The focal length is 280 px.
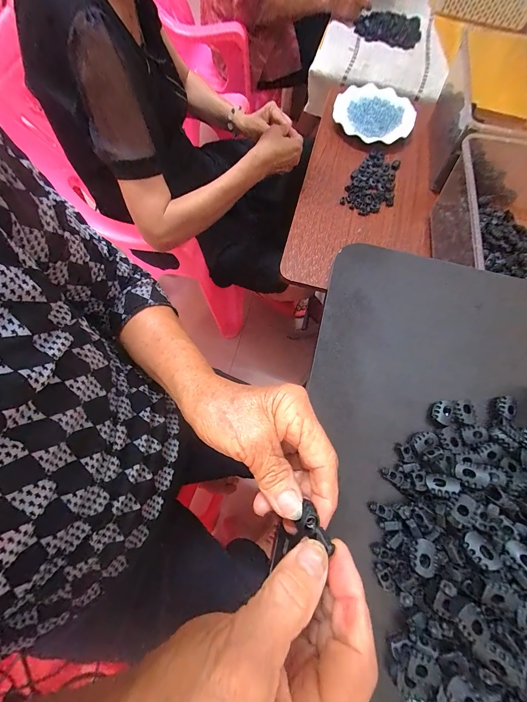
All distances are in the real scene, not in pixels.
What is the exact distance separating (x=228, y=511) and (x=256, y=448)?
0.87 m

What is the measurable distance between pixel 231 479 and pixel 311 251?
0.60 meters

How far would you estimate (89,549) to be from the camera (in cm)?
23.2

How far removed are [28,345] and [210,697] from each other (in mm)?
201

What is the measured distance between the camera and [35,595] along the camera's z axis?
0.21 meters

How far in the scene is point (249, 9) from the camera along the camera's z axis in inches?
32.52

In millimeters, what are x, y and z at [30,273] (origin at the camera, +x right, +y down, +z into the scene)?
(-148, -49, 179)

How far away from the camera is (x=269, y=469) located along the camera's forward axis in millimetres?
176

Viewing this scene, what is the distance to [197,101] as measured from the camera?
2.354 ft

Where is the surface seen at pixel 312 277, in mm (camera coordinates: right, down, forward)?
(93, -139, 531)

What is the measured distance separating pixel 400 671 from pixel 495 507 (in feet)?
0.42

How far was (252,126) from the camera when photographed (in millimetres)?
642

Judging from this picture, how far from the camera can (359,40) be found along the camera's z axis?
0.81 meters

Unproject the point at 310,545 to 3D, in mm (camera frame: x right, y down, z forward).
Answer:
(25, 105, 152)

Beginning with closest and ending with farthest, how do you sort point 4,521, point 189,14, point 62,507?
point 4,521
point 62,507
point 189,14

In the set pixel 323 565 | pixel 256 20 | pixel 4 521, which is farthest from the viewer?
pixel 256 20

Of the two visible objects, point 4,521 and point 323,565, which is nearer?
point 323,565

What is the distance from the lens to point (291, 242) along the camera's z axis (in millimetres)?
557

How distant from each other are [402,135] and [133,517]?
0.89 m

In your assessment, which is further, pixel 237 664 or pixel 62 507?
pixel 62 507

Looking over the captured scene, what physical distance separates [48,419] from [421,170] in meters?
0.79

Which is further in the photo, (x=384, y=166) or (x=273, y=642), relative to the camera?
(x=384, y=166)

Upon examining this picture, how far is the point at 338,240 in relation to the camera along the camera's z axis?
0.57 metres
